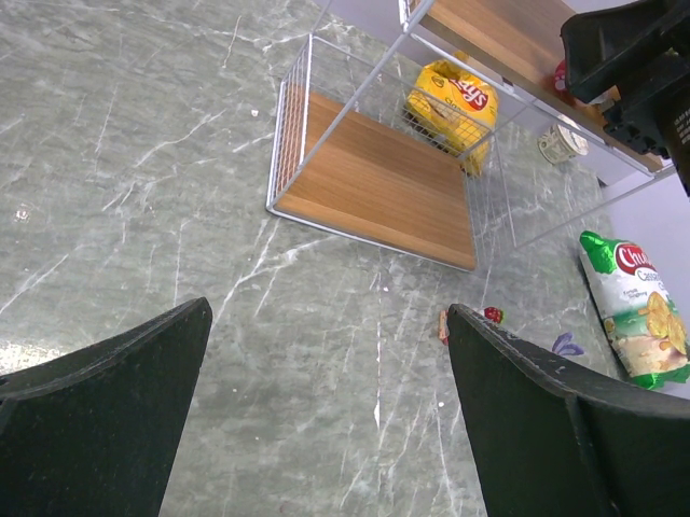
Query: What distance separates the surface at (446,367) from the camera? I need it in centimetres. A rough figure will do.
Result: Approx. 50 centimetres
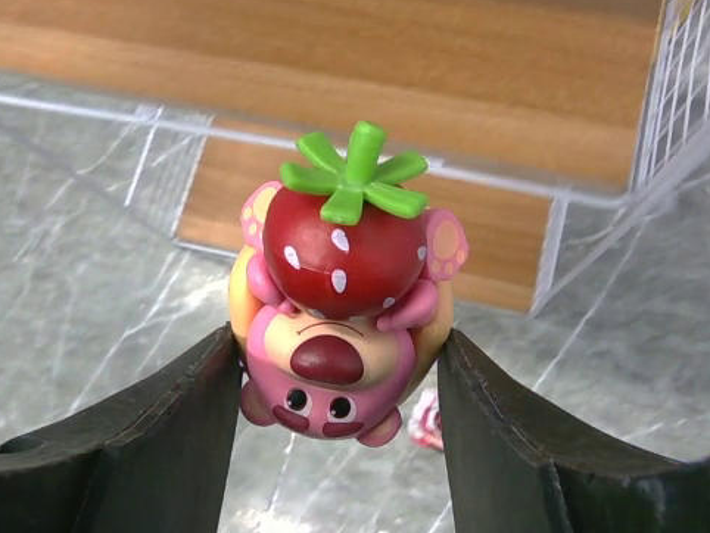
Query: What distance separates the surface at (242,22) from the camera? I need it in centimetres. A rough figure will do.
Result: Approx. 24 centimetres
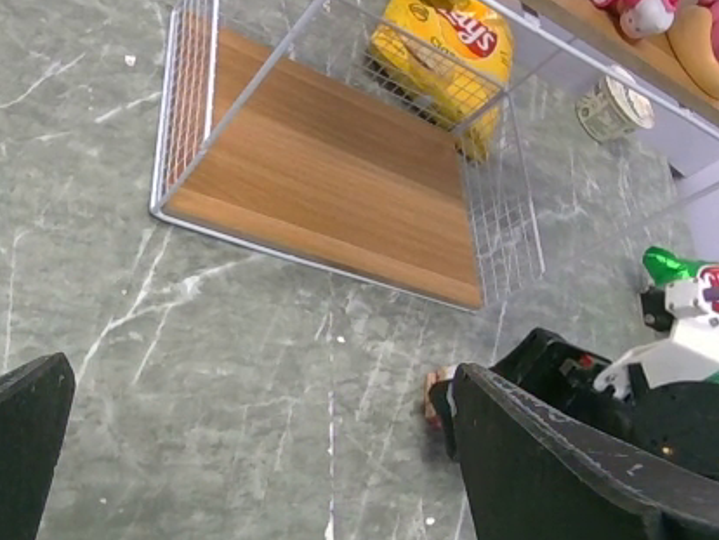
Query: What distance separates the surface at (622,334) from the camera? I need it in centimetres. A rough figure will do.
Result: Approx. 75 centimetres
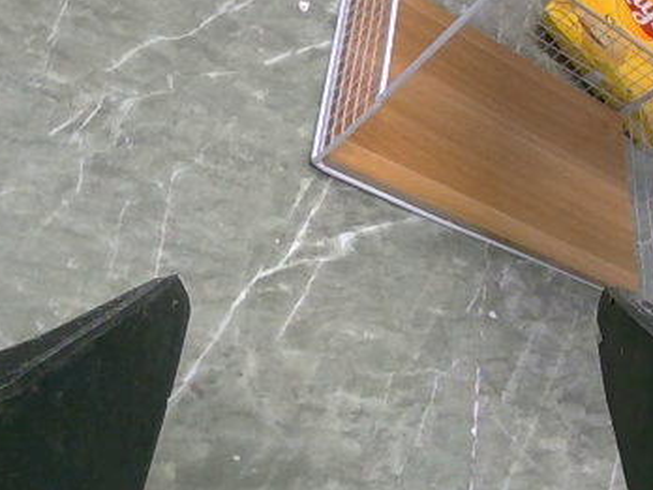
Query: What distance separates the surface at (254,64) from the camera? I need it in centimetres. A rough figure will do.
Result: Approx. 49 centimetres
